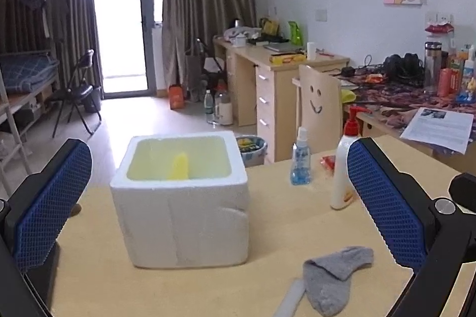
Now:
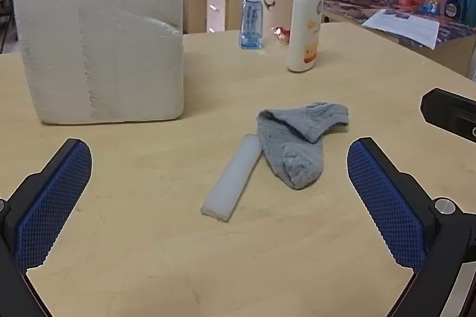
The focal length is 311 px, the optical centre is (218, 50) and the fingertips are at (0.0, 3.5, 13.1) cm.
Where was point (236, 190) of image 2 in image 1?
out of view
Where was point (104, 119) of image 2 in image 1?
[186, 265]
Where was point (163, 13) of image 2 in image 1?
[234, 203]
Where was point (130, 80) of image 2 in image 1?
[206, 243]
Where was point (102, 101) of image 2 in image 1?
[185, 257]
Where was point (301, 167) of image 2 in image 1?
[331, 305]
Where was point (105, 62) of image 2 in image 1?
[185, 232]
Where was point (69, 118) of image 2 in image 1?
[158, 265]
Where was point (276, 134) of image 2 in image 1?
[316, 276]
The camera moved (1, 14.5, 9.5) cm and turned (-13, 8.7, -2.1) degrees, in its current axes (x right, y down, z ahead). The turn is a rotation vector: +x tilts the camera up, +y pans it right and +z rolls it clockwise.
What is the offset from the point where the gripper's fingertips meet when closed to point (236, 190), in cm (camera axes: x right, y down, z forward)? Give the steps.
Match in image 1: out of view, so can't triangulate
Depth ≈ 24.1 cm
Right of the camera ≈ 1.5 cm
Down from the camera ≈ 11.7 cm
From the fingertips = (right, down, depth) - fingertips = (1.5, 11.7, 24.1) - (0.0, 3.5, 13.1) = (1.5, 8.2, 11.0) cm
If I closed now, would that point be between the fingertips? no
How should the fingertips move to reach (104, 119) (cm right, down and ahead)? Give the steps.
Match in image 1: (186, 265)
Lens distortion: too large to triangulate
Depth ≈ 32.5 cm
Right of the camera ≈ -12.8 cm
Down from the camera ≈ 7.7 cm
From the fingertips = (right, down, depth) - fingertips = (-12.8, 7.7, 32.5) - (0.0, 3.5, 13.1) = (-12.8, 4.2, 19.4) cm
If I closed now, would that point be between the fingertips? no
